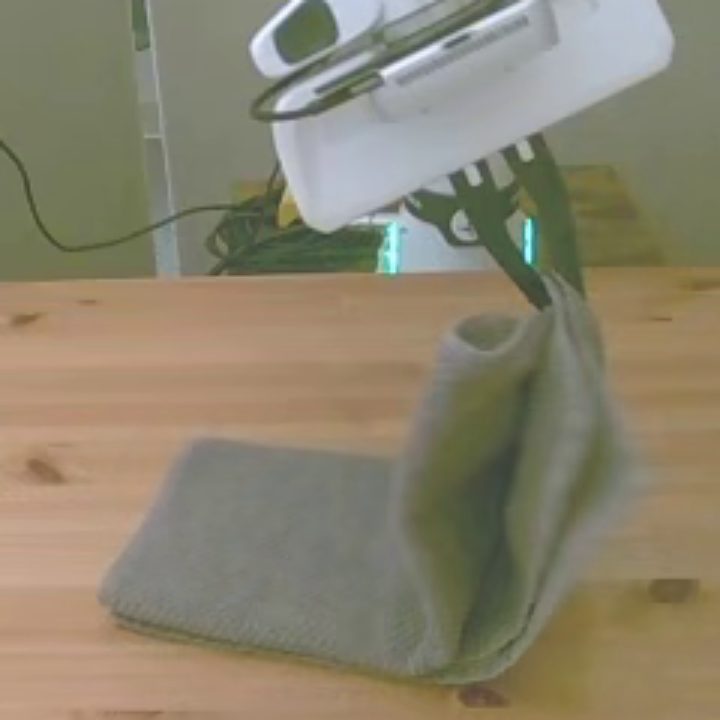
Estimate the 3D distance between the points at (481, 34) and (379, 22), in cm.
5.5
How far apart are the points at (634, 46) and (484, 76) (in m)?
0.072
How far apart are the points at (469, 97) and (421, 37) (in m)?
0.040
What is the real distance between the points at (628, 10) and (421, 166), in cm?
12.1
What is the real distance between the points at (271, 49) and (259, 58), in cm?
0.7
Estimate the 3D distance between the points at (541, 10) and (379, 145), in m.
0.099
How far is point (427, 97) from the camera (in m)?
0.574
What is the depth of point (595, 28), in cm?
56.3
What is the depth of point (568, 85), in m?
0.571
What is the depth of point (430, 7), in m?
0.551
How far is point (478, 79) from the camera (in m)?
0.571
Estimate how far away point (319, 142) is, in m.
0.582
